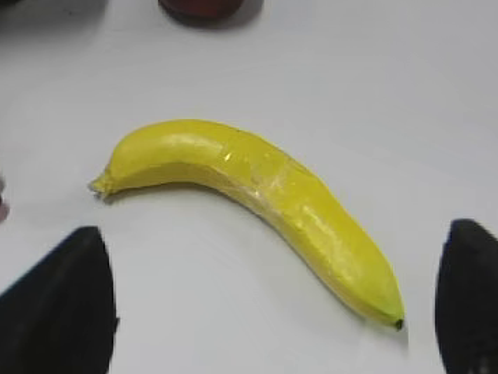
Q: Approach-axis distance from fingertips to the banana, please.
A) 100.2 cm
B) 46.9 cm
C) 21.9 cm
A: C) 21.9 cm
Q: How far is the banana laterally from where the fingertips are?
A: 0.8 cm left
